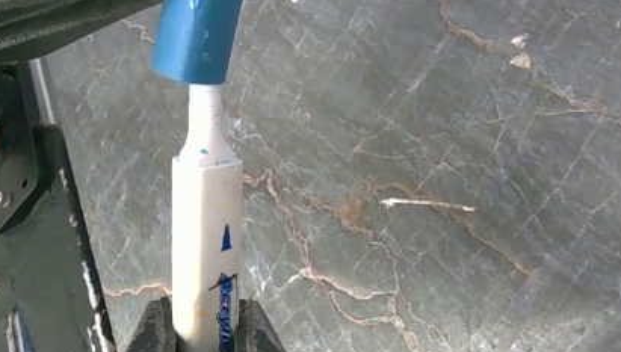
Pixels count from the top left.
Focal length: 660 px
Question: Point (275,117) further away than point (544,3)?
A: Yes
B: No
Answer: A

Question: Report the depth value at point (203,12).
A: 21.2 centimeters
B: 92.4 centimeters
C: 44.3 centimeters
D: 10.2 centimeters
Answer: D

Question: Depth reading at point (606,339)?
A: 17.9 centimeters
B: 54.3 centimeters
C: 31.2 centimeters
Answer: A

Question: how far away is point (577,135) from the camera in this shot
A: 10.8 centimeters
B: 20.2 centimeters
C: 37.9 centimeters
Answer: B

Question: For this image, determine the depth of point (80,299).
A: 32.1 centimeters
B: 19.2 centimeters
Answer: A

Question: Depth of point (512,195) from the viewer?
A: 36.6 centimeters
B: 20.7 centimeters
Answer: B

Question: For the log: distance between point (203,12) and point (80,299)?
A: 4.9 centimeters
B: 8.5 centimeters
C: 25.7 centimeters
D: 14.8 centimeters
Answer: C

